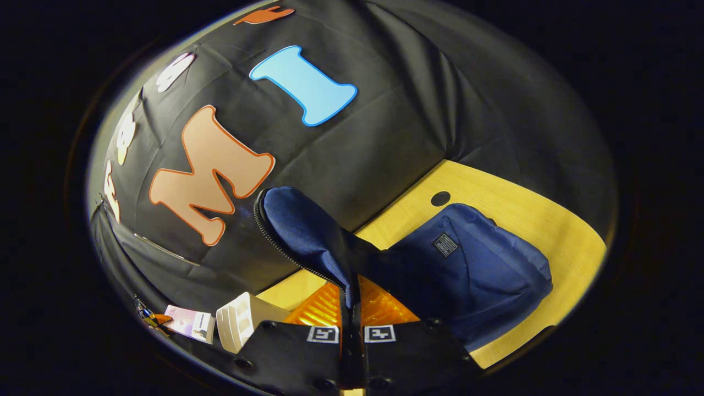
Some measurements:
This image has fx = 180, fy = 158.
Input: Give me the range from the camera to the spot at pixel column 377, row 171. Answer in cm.
Output: 46.8
Input: Based on this photo, what's the distance between the spot at pixel column 233, row 313 and the spot at pixel column 308, row 323? Answer in cm.
Output: 52.7
Input: Which one's further back, the spot at pixel column 330, row 265 or the spot at pixel column 233, row 313?
Output: spot at pixel column 233, row 313
